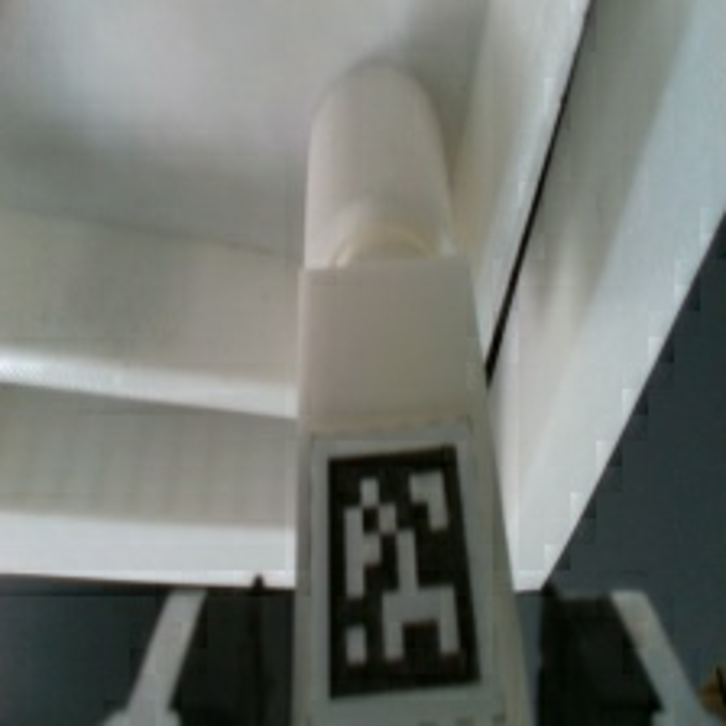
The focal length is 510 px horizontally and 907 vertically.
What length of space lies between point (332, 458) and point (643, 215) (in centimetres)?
6.8

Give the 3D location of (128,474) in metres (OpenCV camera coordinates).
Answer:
(-0.071, 0.020, 0.151)

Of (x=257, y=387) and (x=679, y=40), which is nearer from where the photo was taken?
(x=679, y=40)

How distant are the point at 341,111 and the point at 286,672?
8.18 inches

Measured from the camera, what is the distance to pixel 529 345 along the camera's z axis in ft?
0.461

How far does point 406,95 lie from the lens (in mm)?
112

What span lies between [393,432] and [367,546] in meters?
0.012

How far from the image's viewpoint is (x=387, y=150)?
0.105 m

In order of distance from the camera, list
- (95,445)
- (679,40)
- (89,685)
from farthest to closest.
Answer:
(89,685), (95,445), (679,40)

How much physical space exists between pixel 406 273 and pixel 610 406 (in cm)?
6.6

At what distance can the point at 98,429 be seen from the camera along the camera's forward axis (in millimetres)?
155

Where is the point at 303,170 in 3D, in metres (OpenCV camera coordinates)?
(-0.016, -0.026, 0.127)

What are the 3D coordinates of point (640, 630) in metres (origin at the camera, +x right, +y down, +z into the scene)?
(0.040, 0.023, 0.076)

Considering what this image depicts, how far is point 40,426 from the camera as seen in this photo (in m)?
0.153

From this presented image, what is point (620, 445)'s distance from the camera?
18.7cm

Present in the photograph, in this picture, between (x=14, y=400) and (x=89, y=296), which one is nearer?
(x=89, y=296)

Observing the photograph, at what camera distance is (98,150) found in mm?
123

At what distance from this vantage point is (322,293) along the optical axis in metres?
0.091

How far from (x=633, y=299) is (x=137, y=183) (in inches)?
4.59

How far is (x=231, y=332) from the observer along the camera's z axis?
4.96 inches

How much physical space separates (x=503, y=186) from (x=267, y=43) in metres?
0.054

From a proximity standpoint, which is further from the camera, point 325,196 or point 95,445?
point 95,445

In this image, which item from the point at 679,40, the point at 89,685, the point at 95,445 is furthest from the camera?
the point at 89,685
